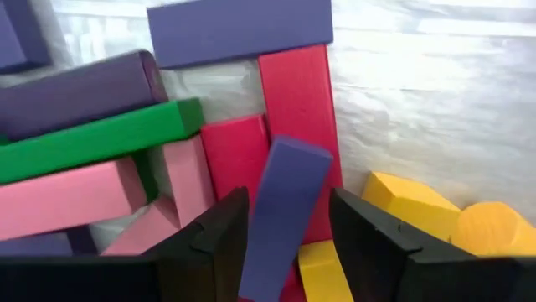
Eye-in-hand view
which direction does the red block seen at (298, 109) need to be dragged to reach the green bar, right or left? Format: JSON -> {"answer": "left"}
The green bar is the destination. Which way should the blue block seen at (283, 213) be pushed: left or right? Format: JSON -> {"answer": "left"}
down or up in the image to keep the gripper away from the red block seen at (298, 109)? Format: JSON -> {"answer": "down"}
